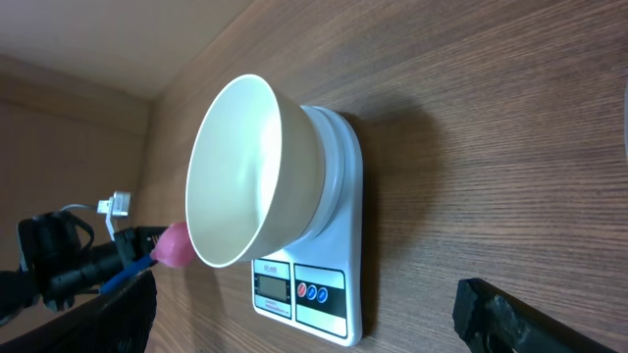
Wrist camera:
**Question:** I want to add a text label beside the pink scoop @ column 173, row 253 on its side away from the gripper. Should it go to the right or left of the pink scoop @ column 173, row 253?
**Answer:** left

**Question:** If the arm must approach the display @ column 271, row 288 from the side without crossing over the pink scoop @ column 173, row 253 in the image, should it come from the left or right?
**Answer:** right

